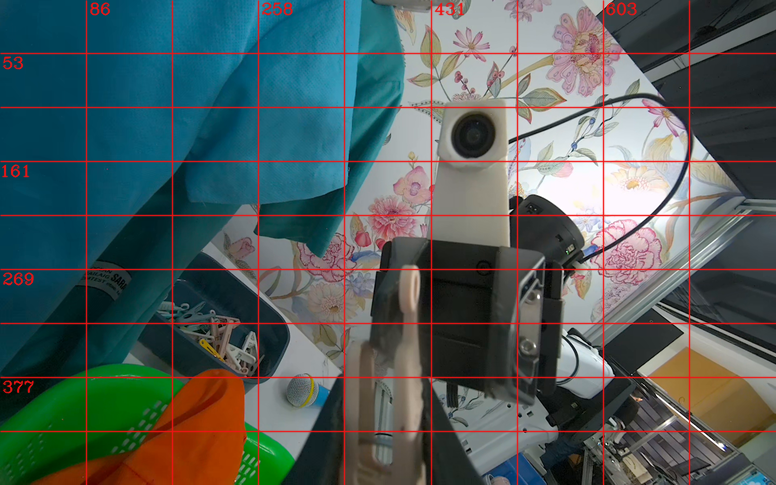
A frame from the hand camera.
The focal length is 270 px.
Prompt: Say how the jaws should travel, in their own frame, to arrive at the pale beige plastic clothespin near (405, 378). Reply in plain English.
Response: To touch the pale beige plastic clothespin near (405, 378), the robot must shift its gripper 0.2in to the right, 1.0in up and 0.6in back.

